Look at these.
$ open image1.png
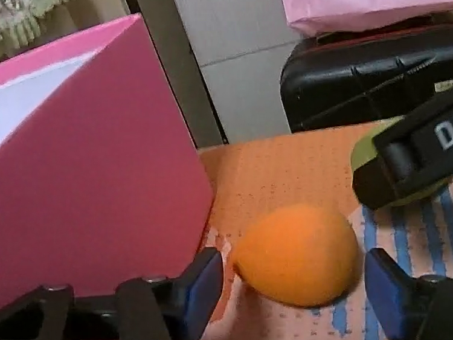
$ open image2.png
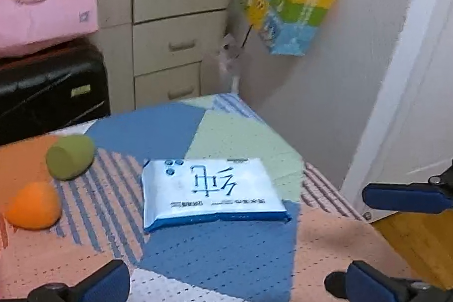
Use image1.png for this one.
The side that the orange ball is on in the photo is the right.
